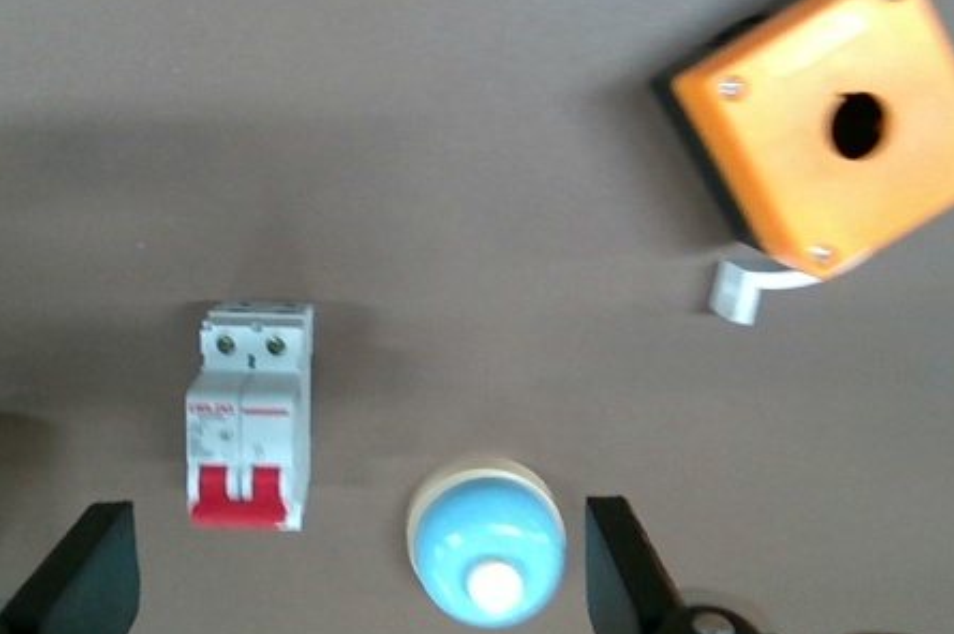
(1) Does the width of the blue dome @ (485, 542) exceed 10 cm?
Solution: No.
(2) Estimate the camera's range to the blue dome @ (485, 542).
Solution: The blue dome @ (485, 542) sits about 0.311 m away.
